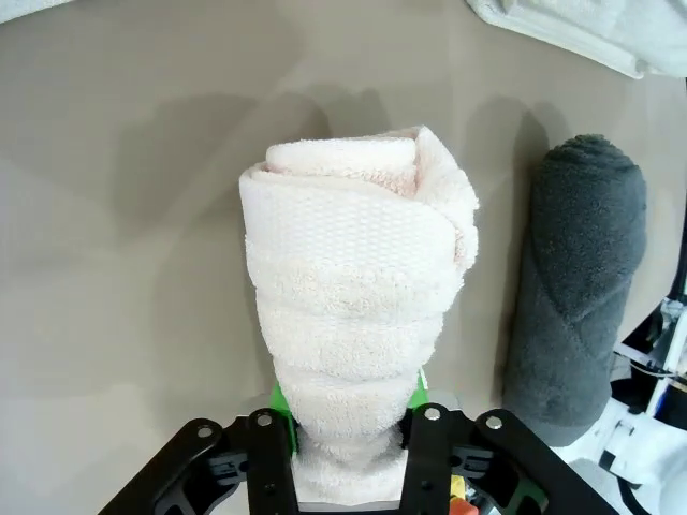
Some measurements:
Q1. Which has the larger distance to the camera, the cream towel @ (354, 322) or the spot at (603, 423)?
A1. the spot at (603, 423)

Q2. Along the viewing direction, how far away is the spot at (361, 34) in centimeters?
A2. 15.0 cm

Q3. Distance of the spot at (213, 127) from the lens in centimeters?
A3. 13.3 cm

